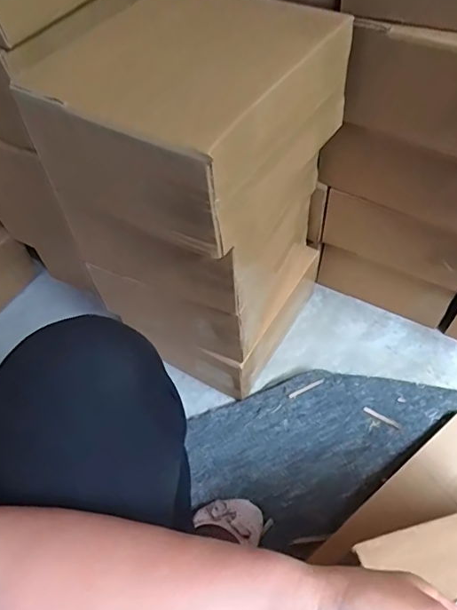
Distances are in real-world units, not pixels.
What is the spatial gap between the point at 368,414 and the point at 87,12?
63.7 cm

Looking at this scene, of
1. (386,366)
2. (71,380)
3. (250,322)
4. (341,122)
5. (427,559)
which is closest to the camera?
(71,380)

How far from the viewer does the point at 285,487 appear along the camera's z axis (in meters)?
0.712

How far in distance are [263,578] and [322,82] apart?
1.491 ft

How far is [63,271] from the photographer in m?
0.869

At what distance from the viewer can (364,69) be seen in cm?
56.9

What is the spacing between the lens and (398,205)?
2.310 ft

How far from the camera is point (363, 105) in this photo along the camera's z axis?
60.0 cm

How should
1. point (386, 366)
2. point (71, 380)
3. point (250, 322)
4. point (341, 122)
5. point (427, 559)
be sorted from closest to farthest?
point (71, 380)
point (427, 559)
point (341, 122)
point (250, 322)
point (386, 366)

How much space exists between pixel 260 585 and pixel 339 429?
50.1cm

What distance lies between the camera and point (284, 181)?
550 mm

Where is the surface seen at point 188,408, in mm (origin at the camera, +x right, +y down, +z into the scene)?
(-63, 165, 784)

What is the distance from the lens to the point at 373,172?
685 mm

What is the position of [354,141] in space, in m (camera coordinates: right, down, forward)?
(0.167, -0.215, 0.654)

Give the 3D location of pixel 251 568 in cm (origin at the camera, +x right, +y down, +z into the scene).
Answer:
(1.3, 15.0, 27.7)

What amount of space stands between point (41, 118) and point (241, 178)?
0.199m

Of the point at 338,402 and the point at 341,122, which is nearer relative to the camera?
the point at 341,122

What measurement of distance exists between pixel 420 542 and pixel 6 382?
1.226 feet

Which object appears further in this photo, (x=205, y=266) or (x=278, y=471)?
(x=278, y=471)

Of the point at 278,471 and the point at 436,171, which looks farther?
the point at 278,471

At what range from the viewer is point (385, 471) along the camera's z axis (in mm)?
708

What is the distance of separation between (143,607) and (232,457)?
1.597 feet

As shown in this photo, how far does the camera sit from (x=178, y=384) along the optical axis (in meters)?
0.825
